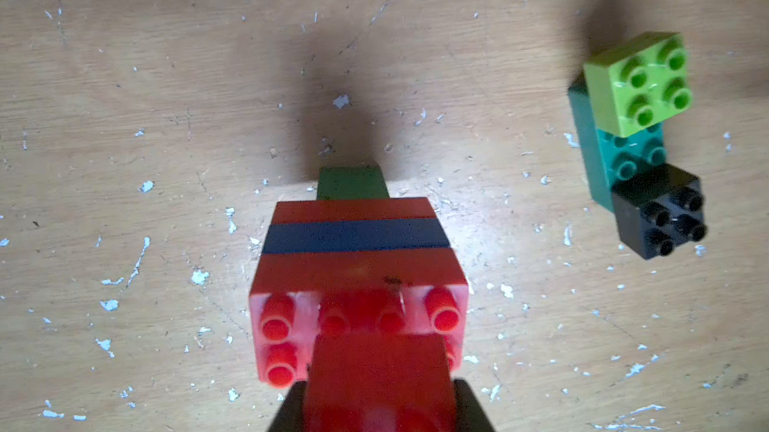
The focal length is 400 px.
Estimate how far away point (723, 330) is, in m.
0.272
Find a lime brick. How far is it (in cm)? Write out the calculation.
Pixel: (635, 77)
Edges: (622, 45), (657, 123)
Size in the image = sqrt((657 - 622)^2 + (123 - 45)^2) = 85 px
True size ≈ 3.4 cm
Depth = focal length * true size / size in the image = 400 * 3.4 / 85 = 16.0 cm
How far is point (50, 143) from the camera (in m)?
0.184
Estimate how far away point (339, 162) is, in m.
0.202
